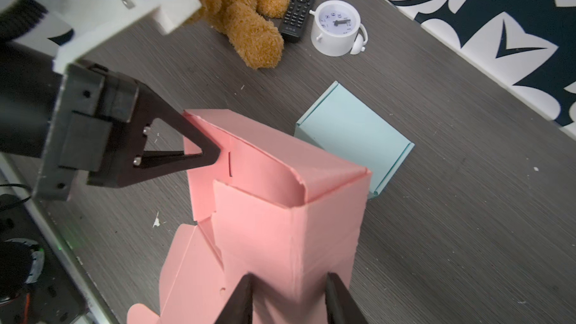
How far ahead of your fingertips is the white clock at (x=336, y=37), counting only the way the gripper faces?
37.4 cm from the fingertips.

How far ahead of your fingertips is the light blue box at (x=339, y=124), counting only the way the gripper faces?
25.2 cm from the fingertips.

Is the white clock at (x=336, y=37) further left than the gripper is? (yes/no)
no

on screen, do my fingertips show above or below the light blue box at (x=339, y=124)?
In the picture, the fingertips are below the light blue box at (x=339, y=124).

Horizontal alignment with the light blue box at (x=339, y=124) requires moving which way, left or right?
Right, judging by the image.

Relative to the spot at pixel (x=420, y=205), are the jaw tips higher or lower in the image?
In the image, the jaw tips appear lower than the spot at pixel (x=420, y=205).

